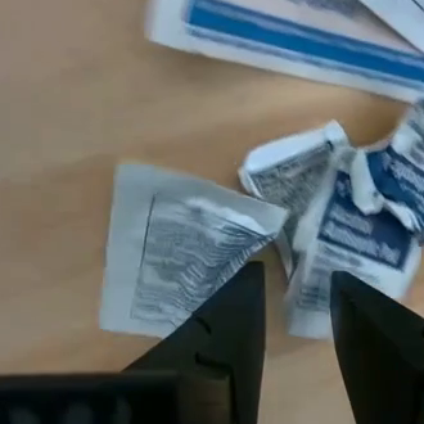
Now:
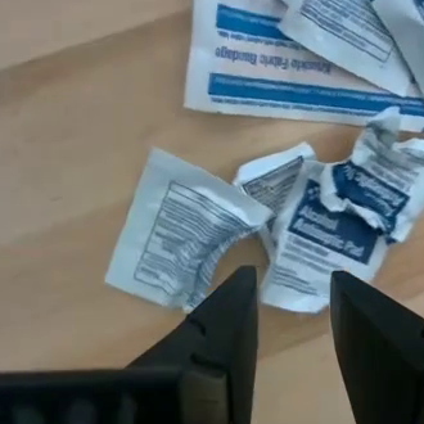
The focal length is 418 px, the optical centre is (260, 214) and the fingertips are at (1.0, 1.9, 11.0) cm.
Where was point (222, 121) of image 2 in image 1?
[204, 67]
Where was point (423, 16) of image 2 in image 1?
out of view
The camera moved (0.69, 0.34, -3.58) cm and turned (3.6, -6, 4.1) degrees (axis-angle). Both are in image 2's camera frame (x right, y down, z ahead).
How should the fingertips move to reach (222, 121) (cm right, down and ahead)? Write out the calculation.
In image 1: (204, 67)
Lens distortion: small
With the camera's turn undone = (204, 67) rotated by (-3.6, 6, -4.1) degrees = (240, 100)
Shift in y = 100 - 121 = -21 px
Pixels from centre = 100 - 214 = -114 px
Depth = (focal length * move down - pixels from centre * move ahead) / shift = (418 * 0.34 - (-114) * (-3.58)) / (-21) = (142.12 - 408.12) / (-21) = -266 / (-21) = 12.7 cm
Right of the camera = (x - centre x) * depth / focal length = (222 - 260) * 12.7 / 418 = -1.2 cm
Down from the camera = (y - centre y) * depth / focal length = (121 - 214) * 12.7 / 418 = -2.8 cm
Offset = (right, down, depth) - fingertips = (-1.2, -2.8, 12.7) - (1.0, 1.9, 11.0) = (-2.2, -4.7, 1.7) cm
Between the fingers? no
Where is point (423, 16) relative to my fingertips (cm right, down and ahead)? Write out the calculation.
In image 1: out of view, so can't triangulate
Estimated depth ~ 12.6 cm
Right of the camera ~ 5.0 cm
Down from the camera ~ -6.1 cm
Offset = (right, down, depth) - fingertips = (5.0, -6.1, 12.6) - (1.0, 1.9, 11.0) = (4.0, -8.0, 1.6) cm
Between the fingers? no
